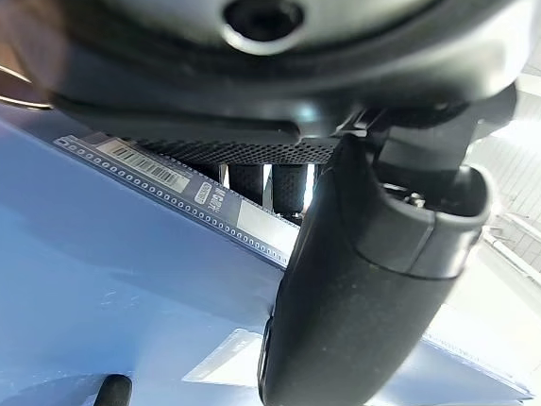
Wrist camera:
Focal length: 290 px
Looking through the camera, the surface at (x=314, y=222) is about 60mm away.
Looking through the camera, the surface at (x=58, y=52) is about 52mm away.
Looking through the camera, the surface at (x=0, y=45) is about 70mm away.
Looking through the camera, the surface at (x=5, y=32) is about 52mm away.
